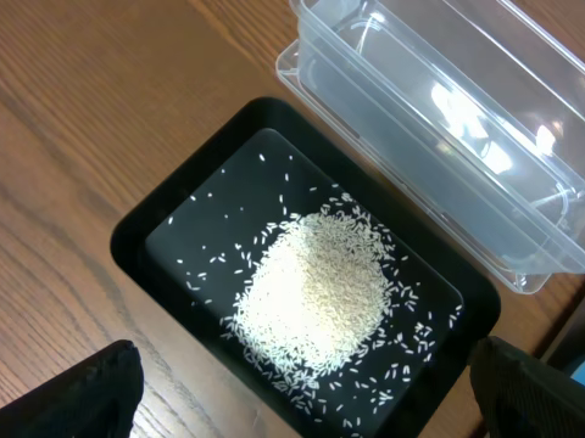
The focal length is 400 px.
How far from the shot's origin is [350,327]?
0.34 metres

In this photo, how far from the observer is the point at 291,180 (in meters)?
0.36

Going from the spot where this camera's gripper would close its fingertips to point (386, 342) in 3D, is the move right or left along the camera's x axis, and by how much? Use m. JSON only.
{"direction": "right", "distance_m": 0.079}

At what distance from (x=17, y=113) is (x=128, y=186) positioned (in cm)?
12.1

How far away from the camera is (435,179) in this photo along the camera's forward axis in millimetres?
331

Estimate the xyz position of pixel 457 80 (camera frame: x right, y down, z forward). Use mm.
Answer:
(168, -140, 395)

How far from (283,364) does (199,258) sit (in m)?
0.11

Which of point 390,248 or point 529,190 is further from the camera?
point 529,190

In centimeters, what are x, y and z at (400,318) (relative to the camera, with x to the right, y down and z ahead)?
(9.4, 8.6, 34.1)

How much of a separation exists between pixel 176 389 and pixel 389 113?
27.4 cm

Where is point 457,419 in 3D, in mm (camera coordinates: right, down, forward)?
(140, 170, 329)

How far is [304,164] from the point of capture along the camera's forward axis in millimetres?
365

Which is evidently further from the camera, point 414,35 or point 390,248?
point 414,35

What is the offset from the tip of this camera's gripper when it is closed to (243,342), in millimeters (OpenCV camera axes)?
(-42, 67, 230)

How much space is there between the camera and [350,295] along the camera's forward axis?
0.34m

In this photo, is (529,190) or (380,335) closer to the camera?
(380,335)

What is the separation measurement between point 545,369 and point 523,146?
0.37m

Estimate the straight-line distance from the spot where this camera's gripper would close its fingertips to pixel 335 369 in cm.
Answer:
25.1

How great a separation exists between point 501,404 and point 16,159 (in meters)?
0.40

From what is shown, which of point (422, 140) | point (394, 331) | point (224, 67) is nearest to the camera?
point (422, 140)

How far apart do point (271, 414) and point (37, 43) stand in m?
0.39

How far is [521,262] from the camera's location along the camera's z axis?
33.0cm

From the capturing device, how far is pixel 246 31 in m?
0.40

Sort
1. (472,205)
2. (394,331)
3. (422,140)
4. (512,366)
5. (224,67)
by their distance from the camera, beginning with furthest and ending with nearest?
1. (224,67)
2. (394,331)
3. (472,205)
4. (422,140)
5. (512,366)

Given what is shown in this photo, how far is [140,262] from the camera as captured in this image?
0.33 m

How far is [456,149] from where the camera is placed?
0.27 metres

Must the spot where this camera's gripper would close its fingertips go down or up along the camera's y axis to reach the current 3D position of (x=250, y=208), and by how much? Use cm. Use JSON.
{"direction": "up", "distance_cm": 4.3}
